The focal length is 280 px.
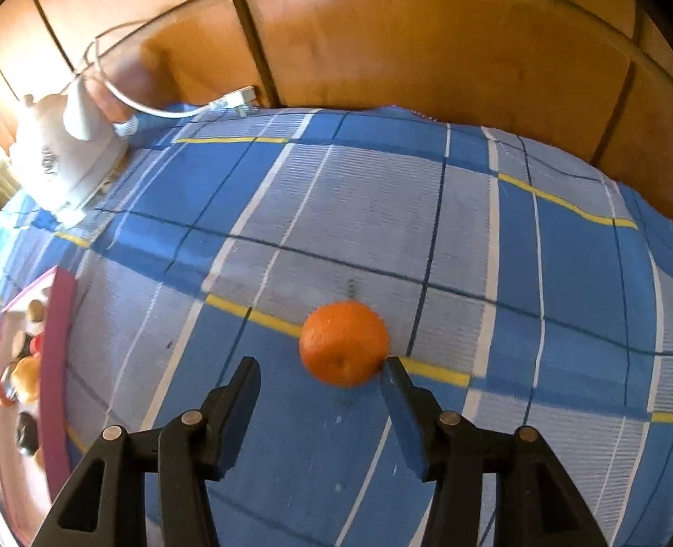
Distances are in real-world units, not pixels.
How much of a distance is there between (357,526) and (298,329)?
116mm

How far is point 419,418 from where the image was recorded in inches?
2.95

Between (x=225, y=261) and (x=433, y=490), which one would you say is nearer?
(x=433, y=490)

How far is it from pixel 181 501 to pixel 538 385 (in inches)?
6.73

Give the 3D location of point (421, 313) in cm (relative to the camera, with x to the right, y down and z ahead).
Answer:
(4.8, 2.2, 15.1)

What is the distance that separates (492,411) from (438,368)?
41 millimetres

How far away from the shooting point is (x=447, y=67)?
199mm

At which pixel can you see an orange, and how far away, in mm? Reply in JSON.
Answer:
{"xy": [343, 342], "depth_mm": 116}

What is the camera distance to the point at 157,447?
0.057 m

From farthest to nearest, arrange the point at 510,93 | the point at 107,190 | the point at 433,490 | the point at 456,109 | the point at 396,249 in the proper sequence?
the point at 107,190
the point at 456,109
the point at 510,93
the point at 396,249
the point at 433,490

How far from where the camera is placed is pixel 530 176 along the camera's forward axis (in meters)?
0.187

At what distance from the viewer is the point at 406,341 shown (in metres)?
0.146

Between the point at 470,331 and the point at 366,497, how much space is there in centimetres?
10.5

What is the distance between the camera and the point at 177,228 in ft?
0.659

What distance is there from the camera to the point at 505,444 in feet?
0.202

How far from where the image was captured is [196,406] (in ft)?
0.451

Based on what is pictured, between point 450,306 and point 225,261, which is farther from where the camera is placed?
point 225,261

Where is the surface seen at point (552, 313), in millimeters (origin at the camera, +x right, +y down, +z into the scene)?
(136, 23, 138)
